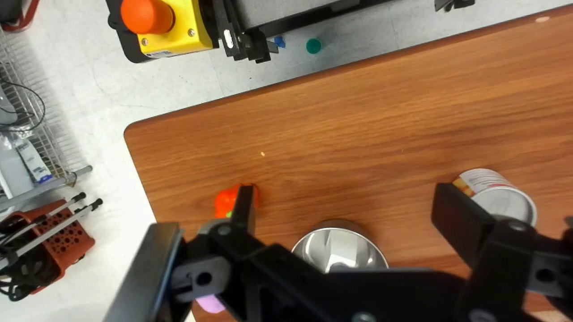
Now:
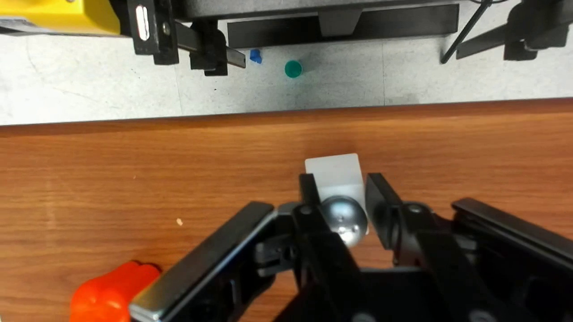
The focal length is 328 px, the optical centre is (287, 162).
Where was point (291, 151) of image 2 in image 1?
[322, 96]
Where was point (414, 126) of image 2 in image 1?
[392, 64]
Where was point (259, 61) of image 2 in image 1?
[283, 45]
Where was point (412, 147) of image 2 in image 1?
[393, 77]
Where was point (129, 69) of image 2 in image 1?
[177, 76]
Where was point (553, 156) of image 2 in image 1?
[480, 64]
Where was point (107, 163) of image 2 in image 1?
[214, 126]
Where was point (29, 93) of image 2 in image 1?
[102, 113]
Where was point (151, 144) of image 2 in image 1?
[238, 109]
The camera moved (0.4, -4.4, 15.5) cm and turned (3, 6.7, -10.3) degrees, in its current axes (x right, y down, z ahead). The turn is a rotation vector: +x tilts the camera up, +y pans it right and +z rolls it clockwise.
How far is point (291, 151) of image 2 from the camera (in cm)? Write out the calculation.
Same point in image 1: (322, 96)
Lens distortion: small
Without the rotation = (322, 96) rotated by (-3, -6.7, 10.3) degrees = (293, 118)
Disparity in y = 118 - 151 = -33 px
Pixels from centre = 118 - 162 = -44 px
Depth = (focal length * move down - pixels from centre * move ahead) / disparity = (328 * (-4.4) - (-44) * 15.5) / (-33) = (-1443.2 - (-682)) / (-33) = -761.2 / (-33) = 23.1 cm
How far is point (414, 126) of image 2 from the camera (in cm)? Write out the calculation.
Same point in image 1: (392, 64)
Lens distortion: small
Without the rotation = (392, 64) rotated by (-3, -6.7, 10.3) degrees = (364, 101)
Disparity in x = 364 - 414 = -50 px
Pixels from centre = 364 - 287 = 77 px
Depth = (focal length * move right - pixels from centre * move ahead) / disparity = (328 * 0.4 - 77 * 15.5) / (-50) = (131.2 - 1193.5) / (-50) = -1062.3 / (-50) = 21.2 cm
